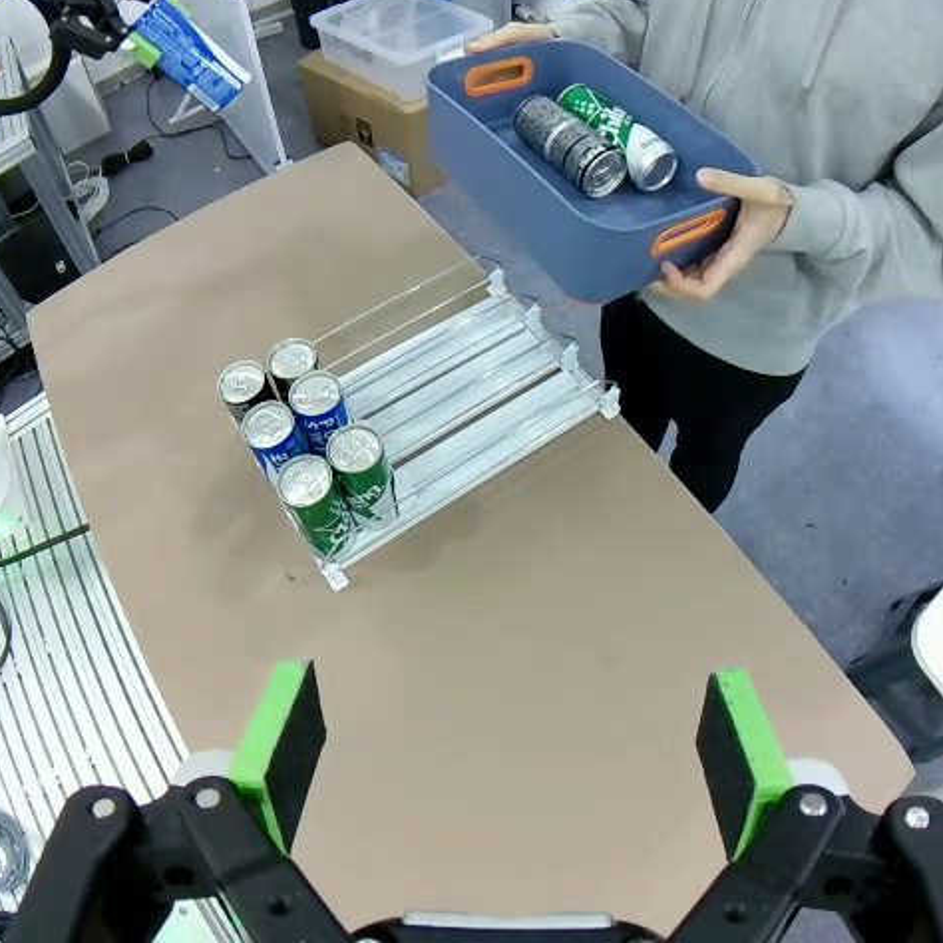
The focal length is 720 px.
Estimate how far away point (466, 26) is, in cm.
187.1
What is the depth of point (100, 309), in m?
0.911
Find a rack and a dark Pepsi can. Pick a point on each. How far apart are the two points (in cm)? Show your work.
Rack: pixel (484, 386), depth ≈ 83.0 cm
Dark Pepsi can: pixel (271, 434), depth ≈ 64.6 cm
Gap across the image ≈ 20.7 cm
Depth gap = 83.0 − 64.6 = 18.4 cm
Total distance = √(gap across the image² + depth gap²) = √(20.7² + 18.4²) = 27.7 cm
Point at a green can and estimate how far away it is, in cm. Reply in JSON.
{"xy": [651, 158], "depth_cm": 59.7}
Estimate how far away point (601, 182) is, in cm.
61.8
